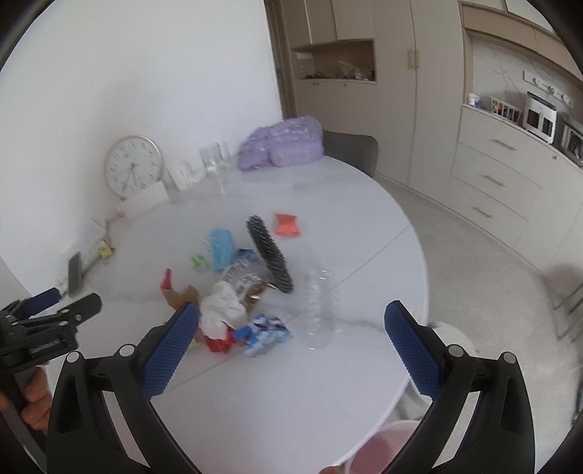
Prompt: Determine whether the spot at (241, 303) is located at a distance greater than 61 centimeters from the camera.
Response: no

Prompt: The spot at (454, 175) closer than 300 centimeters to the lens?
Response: yes

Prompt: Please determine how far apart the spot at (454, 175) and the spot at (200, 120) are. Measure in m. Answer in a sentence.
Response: The spot at (454, 175) and the spot at (200, 120) are 1.814 meters apart.

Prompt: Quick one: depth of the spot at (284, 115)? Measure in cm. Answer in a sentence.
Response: The camera is separated from the spot at (284, 115) by 262.5 centimeters.

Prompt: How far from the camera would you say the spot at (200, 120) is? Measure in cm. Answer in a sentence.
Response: The spot at (200, 120) appears at a camera distance of 79.4 centimeters.

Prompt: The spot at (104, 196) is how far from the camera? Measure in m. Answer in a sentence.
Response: The spot at (104, 196) is at a depth of 0.681 meters.

